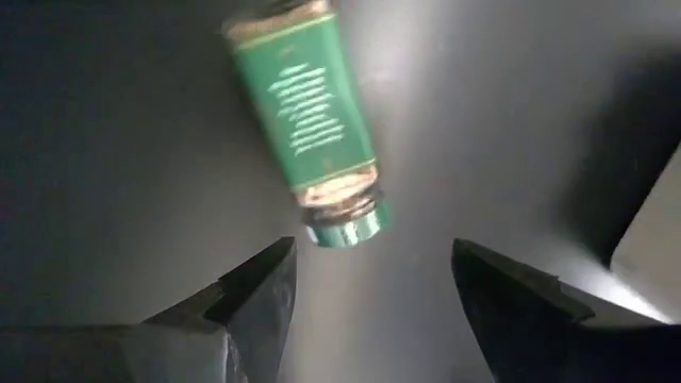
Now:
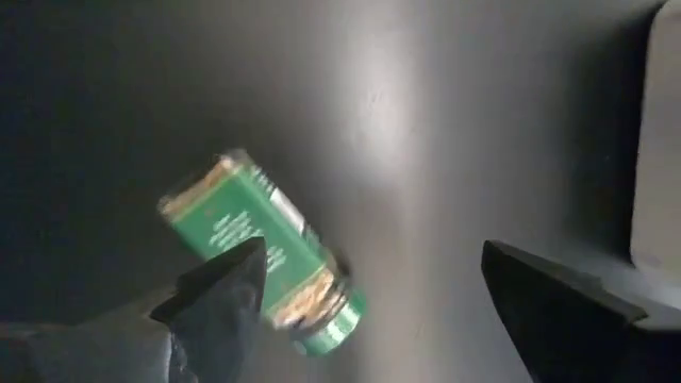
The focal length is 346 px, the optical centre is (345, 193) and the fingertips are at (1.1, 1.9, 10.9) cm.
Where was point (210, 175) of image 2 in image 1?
[296, 10]
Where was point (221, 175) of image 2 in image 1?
[309, 16]
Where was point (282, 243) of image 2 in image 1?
[344, 119]
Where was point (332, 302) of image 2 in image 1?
[359, 203]
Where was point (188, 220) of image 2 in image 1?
[258, 52]
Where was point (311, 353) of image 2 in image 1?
[321, 244]
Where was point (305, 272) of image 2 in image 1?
[354, 159]
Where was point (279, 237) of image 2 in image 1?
[342, 113]
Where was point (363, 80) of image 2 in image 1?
out of view
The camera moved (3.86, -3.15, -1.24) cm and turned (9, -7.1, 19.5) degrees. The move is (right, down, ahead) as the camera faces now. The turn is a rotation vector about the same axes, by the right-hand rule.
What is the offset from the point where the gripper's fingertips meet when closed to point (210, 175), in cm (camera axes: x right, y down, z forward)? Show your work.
Match in image 1: (296, 10)
Lens distortion: small
With the camera's turn undone = (296, 10) rotated by (-9, 7.1, -19.5) degrees = (295, 94)
Parallax in x = 295 - 210 = 85 px
Pixels from centre = 295 - 345 = -50 px
Depth = (focal length * move right - pixels from centre * move ahead) / parallax = (346 * 3.86 - (-50) * (-1.24)) / 85 = (1335.56 - 62) / 85 = 1273.56 / 85 = 15.0 cm
Right of the camera = (x - centre x) * depth / focal length = (210 - 345) * 15.0 / 346 = -5.9 cm
Down from the camera = (y - centre y) * depth / focal length = (175 - 193) * 15.0 / 346 = -0.8 cm
From the fingertips = (right, down, depth) - fingertips = (-5.9, -0.8, 15.0) - (1.1, 1.9, 10.9) = (-7.0, -2.7, 4.1) cm
Between the fingers? no
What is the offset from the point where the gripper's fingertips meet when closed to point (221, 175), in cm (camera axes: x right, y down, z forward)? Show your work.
Match in image 1: (309, 16)
Lens distortion: small
With the camera's turn undone = (309, 16) rotated by (-9, 7.1, -19.5) degrees = (308, 94)
Parallax in x = 308 - 221 = 87 px
Pixels from centre = 308 - 345 = -37 px
Depth = (focal length * move right - pixels from centre * move ahead) / parallax = (346 * 3.86 - (-37) * (-1.24)) / 87 = (1335.56 - 45.88) / 87 = 1289.68 / 87 = 14.8 cm
Right of the camera = (x - centre x) * depth / focal length = (221 - 345) * 14.8 / 346 = -5.3 cm
Down from the camera = (y - centre y) * depth / focal length = (175 - 193) * 14.8 / 346 = -0.8 cm
From the fingertips = (right, down, depth) - fingertips = (-5.3, -0.8, 14.8) - (1.1, 1.9, 10.9) = (-6.4, -2.7, 3.9) cm
Between the fingers? no
